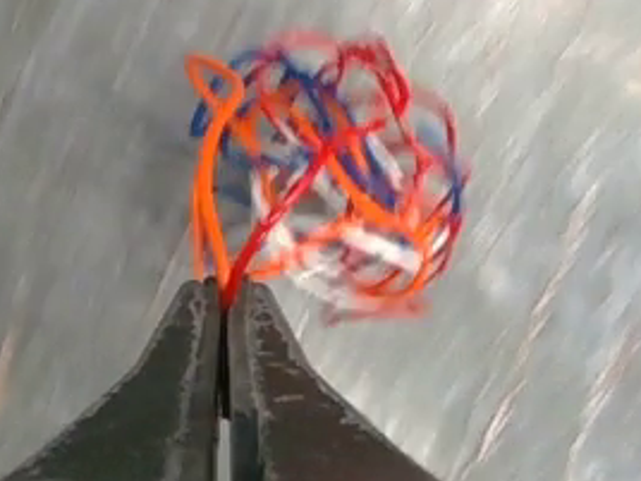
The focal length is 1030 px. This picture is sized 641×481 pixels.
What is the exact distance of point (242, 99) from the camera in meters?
0.240

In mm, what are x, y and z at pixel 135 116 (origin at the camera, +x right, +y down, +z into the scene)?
(-43, -29, 236)

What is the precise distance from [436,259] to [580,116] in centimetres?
5.0

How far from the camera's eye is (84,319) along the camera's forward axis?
242 millimetres

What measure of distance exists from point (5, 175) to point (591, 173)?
14.3 cm

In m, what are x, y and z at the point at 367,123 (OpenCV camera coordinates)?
(0.011, -0.028, 0.247)

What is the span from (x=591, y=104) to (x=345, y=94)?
63 millimetres

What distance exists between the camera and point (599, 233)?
26.7 cm

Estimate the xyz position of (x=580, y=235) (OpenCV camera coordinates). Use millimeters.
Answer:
(65, -2, 266)

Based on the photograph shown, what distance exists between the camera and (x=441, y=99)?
251mm

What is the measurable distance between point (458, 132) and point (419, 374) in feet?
0.201

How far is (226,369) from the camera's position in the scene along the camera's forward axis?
115 mm

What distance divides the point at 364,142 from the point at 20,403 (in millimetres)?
103

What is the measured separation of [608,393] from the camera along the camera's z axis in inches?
10.88

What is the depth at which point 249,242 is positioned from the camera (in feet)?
0.792

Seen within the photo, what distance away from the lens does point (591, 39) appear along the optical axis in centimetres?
25.6

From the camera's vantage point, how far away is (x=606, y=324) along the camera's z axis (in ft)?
0.893

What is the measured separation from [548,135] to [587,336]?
53 millimetres
